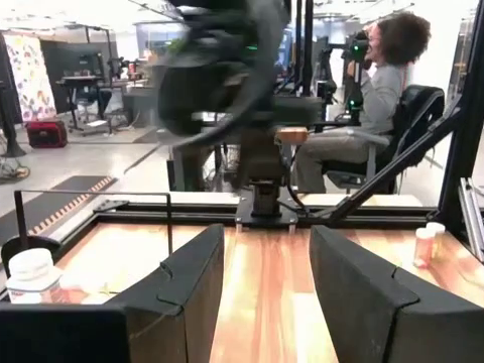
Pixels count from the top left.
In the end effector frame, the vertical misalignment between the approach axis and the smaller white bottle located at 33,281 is 16 cm down.
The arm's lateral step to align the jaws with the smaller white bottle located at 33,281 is 24 cm to the left.
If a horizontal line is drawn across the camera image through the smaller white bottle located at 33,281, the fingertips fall above it.
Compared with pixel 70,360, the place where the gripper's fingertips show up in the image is higher.
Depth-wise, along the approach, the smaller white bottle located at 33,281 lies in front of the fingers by 19 cm.
